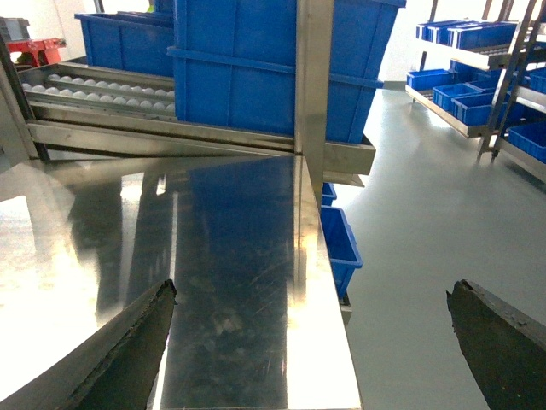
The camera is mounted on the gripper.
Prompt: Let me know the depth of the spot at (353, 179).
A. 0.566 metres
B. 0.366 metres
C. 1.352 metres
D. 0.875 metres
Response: D

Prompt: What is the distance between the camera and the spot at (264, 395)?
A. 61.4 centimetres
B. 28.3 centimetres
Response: B

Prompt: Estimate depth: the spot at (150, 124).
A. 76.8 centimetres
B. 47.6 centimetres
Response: A

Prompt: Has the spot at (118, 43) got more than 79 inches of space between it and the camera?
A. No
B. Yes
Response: A

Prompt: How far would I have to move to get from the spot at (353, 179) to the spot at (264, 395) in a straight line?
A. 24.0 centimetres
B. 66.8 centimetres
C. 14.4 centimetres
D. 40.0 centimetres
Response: B

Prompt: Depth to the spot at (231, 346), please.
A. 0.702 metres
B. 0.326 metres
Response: B

